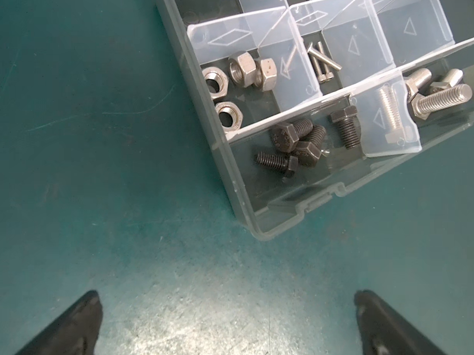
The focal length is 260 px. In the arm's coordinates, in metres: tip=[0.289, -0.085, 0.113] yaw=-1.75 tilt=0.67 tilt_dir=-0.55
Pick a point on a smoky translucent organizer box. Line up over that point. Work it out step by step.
Smoky translucent organizer box: at (286, 204)
Spot straight below the gripper: (187, 257)
Gap right in the picture ≈ 0.071 m
Gap up in the picture ≈ 0.036 m
Picture right, in the arm's axes = (cos(yaw), sin(yaw)) = (cos(-1.75), sin(-1.75)) = (-0.178, -0.984)
Picture up, in the arm's axes = (-sin(yaw), cos(yaw)) = (0.984, -0.178)
Move = gap right * picture right + gap up * picture up = 0.071 * (-0.178, -0.984) + 0.036 * (0.984, -0.178) = (0.023, -0.076) m
Target = tip + move = (0.289, -0.085) + (0.023, -0.076) = (0.312, -0.161) m
Length of the move = sqrt(0.023^2 + (-0.076)^2) = 0.079 m
Lined up before moving (within 0.02 m)? 0.079 >= 0.02, so no
